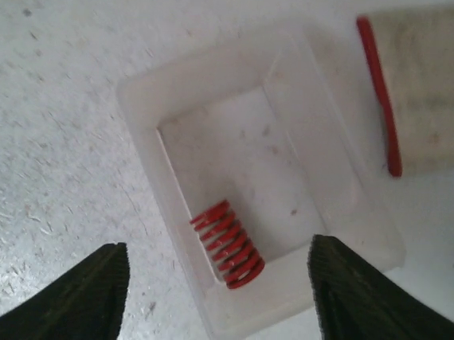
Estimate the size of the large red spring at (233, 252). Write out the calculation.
Physical size: about 5.1 cm
Edges: (208, 209), (250, 281)
Apparent size = sqrt((250 - 208)^2 + (281 - 209)^2) = 83 px
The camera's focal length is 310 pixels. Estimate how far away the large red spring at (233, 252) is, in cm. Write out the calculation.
Distance from the camera = focal length * physical size / apparent size = 310 * 5.1 / 83 = 19.0 cm
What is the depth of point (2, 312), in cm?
20.8
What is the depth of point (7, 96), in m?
0.231
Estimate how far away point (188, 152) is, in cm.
22.9
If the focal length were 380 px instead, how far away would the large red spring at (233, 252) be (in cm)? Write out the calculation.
Distance from the camera = focal length * physical size / apparent size = 380 * 5.1 / 83 = 23.3 cm
